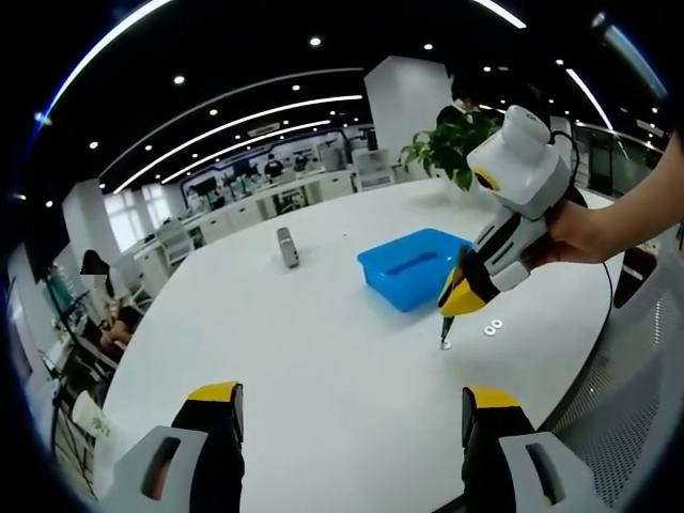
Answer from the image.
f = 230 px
Now find how far the table seen at (322, 354) is from the tweezers seen at (446, 326).
A: 0.15 metres
B: 0.64 metres
C: 0.31 metres
A
Camera-wise, the table seen at (322, 354) or the tweezers seen at (446, 326), which is closer?
A: the table
B: the tweezers
B
Report the depth value at the spot at pixel (310, 156).
A: 2.36 metres
B: 4.42 metres
B
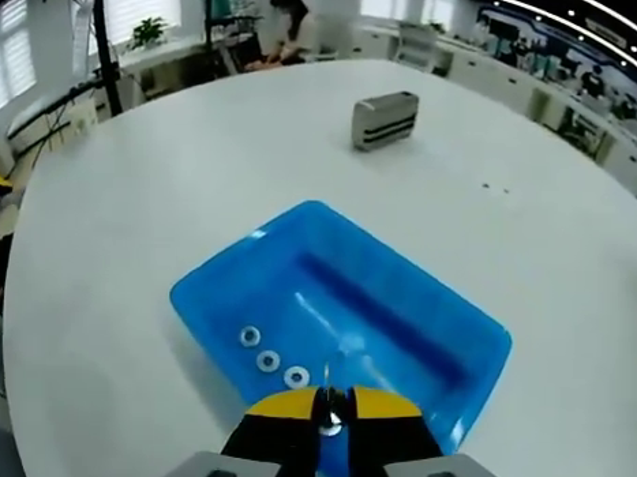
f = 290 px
Now find how far the blue container seen at (411, 335) is from the spot at pixel (293, 136).
A: 0.15 metres
B: 0.31 metres
B
Report the depth value at the blue container seen at (411, 335).
A: 0.10 metres
B: 0.03 metres
C: 0.18 metres
D: 0.05 metres
C
